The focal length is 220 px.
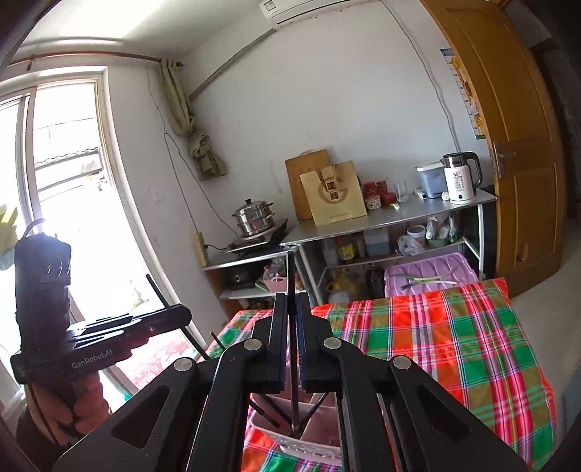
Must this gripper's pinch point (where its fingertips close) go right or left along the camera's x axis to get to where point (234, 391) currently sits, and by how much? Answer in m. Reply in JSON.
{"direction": "left", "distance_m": 0.018}

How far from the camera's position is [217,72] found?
4.350ft

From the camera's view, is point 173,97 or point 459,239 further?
point 173,97

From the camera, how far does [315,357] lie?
7.4 centimetres

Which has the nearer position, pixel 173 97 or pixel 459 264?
pixel 459 264

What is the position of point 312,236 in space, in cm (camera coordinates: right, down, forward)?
(12.5, -3.6, 116.3)

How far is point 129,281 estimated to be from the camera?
9.560 feet

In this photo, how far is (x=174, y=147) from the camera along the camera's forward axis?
4.464 feet

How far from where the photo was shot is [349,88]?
1162 millimetres

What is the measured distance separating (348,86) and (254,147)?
81.0cm

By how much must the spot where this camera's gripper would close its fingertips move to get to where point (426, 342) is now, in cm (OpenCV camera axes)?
(26.7, 15.6, 21.3)

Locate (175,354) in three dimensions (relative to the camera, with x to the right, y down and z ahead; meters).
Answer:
(-0.998, 0.972, 1.614)

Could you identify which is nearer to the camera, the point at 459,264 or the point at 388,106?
the point at 459,264

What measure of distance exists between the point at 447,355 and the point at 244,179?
5.420 feet

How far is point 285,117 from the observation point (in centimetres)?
137.8

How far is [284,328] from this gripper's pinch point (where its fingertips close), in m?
0.040

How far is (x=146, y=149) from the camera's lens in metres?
1.156

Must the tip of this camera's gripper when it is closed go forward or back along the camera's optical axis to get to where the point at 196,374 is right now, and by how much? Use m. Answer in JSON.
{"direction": "back", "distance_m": 0.065}

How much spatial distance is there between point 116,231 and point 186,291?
2.305 m

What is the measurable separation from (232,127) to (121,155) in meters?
0.861

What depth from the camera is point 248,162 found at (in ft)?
5.227

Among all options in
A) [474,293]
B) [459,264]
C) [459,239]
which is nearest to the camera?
[474,293]

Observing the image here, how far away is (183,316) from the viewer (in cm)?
16.9

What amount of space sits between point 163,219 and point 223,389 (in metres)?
1.453

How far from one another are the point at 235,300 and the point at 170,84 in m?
1.802

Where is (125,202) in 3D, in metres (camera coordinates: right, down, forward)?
(-1.010, -0.259, 1.094)

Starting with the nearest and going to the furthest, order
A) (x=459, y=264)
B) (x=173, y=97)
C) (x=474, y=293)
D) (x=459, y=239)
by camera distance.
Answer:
(x=474, y=293) < (x=459, y=264) < (x=459, y=239) < (x=173, y=97)
